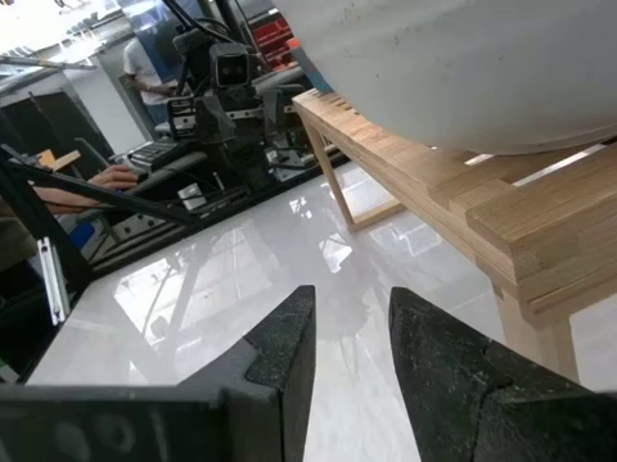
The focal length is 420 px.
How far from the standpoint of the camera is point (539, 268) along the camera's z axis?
0.390ft

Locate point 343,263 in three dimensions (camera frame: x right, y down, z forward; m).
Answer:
(0.040, 0.037, 0.475)

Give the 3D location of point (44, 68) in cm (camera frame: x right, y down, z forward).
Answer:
(-244.5, -150.4, 388.1)

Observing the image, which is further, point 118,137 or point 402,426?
point 118,137

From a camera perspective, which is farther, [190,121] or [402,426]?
[190,121]

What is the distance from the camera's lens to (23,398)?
0.117ft

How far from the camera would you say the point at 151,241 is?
2.568 feet

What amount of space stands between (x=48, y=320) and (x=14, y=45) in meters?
4.087

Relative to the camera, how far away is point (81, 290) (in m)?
0.758

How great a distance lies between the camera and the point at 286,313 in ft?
0.287

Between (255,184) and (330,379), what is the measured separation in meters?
0.491

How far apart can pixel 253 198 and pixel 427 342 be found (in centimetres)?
70.8

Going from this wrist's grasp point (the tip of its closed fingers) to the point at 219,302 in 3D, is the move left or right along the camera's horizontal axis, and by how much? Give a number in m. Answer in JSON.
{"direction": "left", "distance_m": 0.122}

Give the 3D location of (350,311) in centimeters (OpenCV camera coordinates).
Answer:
(4.0, 7.7, 39.8)

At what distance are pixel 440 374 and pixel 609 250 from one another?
8.4 centimetres

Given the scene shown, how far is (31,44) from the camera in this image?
3782mm

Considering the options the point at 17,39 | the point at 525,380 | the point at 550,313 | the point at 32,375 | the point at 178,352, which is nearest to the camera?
the point at 525,380

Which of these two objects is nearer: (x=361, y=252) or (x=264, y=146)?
(x=361, y=252)

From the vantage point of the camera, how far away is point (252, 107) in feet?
1.949

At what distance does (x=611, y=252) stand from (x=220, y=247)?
592 millimetres

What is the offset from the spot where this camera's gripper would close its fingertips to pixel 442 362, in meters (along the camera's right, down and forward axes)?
(0.010, 0.003, -0.040)

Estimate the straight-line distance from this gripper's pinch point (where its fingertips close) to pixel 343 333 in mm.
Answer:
279

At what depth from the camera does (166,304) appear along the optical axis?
1.862 ft

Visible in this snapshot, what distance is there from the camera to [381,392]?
12.08 inches

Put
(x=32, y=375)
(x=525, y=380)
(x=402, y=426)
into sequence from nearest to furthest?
1. (x=525, y=380)
2. (x=402, y=426)
3. (x=32, y=375)

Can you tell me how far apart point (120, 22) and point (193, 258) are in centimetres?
415.0

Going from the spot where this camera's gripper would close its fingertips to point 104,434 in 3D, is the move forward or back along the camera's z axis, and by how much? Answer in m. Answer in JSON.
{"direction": "back", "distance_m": 0.073}
